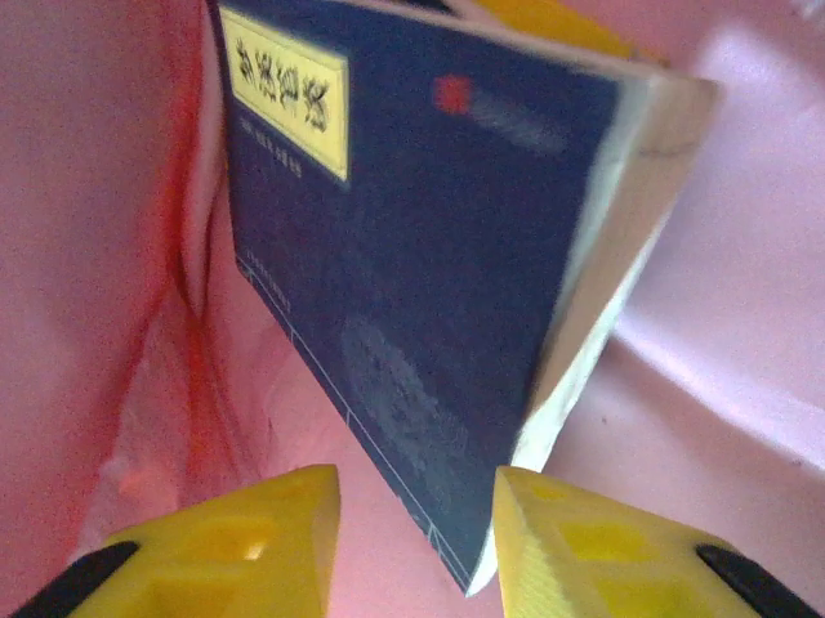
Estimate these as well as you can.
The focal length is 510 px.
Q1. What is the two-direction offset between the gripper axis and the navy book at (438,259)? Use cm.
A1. 0.5 centimetres to the right / 3.2 centimetres up

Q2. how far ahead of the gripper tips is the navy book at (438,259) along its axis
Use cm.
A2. 3.5 centimetres

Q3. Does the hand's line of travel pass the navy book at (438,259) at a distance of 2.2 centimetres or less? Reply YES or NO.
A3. NO

